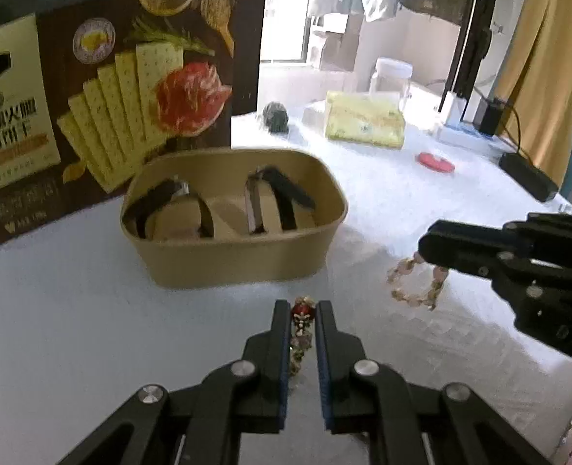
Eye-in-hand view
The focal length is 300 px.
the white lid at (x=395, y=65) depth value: 0.424 metres.
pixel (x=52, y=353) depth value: 0.156 metres.
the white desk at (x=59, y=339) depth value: 0.166 metres.
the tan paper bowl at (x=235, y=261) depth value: 0.199 metres.
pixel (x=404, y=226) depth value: 0.289 metres.
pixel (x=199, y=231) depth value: 0.241 metres.
